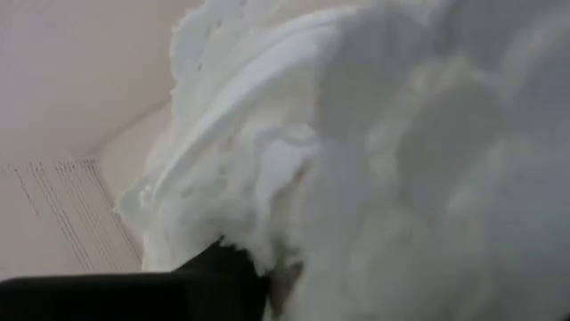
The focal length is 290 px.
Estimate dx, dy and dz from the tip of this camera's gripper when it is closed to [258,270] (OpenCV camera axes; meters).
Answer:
(-0.017, 0.007, -0.041)

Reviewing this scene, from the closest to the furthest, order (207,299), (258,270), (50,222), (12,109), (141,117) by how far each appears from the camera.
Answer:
(207,299) → (258,270) → (12,109) → (50,222) → (141,117)

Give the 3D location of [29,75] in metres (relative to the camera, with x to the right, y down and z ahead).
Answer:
(-0.155, -0.053, 0.171)

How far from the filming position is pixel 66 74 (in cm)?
18.5

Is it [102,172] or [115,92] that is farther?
[102,172]

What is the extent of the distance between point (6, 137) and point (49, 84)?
67 mm

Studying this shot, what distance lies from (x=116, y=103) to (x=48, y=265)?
0.133 metres

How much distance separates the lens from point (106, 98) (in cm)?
22.6

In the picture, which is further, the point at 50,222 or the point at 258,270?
the point at 50,222

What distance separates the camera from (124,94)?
0.749 feet

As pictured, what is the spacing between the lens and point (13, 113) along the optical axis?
0.650 feet

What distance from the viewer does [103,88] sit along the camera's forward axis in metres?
0.214

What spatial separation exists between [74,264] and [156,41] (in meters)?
0.187

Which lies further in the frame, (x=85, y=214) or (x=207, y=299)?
(x=85, y=214)

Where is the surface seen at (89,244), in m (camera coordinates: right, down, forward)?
(-0.170, 0.070, 0.246)

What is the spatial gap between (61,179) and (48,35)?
0.478 ft

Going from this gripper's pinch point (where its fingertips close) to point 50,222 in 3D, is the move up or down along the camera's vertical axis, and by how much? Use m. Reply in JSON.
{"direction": "down", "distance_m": 0.028}

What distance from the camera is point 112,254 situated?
260 mm

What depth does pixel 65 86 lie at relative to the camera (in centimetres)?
19.6

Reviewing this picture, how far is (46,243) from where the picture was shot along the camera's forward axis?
0.218 meters

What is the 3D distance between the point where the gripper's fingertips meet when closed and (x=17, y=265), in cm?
22.2

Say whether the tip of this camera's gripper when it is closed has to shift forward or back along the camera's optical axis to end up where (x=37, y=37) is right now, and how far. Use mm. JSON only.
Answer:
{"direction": "forward", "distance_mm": 38}

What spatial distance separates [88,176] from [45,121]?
6.5 centimetres

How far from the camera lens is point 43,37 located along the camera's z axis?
0.149m

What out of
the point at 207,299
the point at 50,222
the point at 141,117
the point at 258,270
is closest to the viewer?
the point at 207,299

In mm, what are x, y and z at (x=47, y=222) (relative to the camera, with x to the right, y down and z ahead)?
(-189, 47, 225)

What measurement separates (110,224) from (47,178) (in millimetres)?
64
